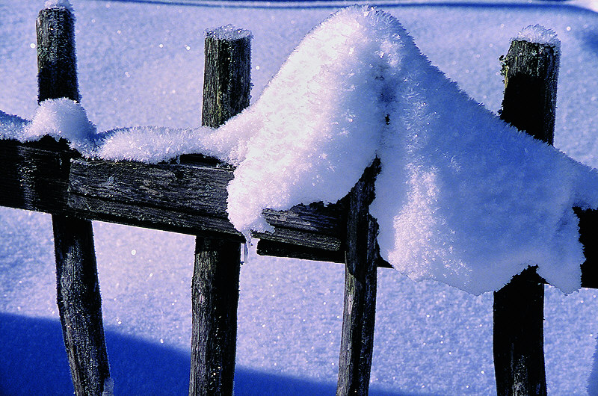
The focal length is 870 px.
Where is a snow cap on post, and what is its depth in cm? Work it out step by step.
Position in the image: (540, 36)
Endpoints: (519, 31), (560, 42)
Size in the image = √((560 - 519)² + (42 - 31)²) = 42 px
Physical size ≈ 5.4 cm
Distance from the camera = focal length × physical size / size in the image = 870 × 5.4 / 42 = 111.9 cm
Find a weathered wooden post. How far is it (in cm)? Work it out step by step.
Position in the image: (216, 249)
Endpoints: (210, 393), (228, 28)
Size in the image = √((228 - 210)² + (393 - 28)²) = 365 px
Physical size ≈ 53.4 cm
Distance from the camera = focal length × physical size / size in the image = 870 × 53.4 / 365 = 127.3 cm
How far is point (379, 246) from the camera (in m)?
1.104
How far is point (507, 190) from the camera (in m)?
1.073
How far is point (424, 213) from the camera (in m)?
1.057
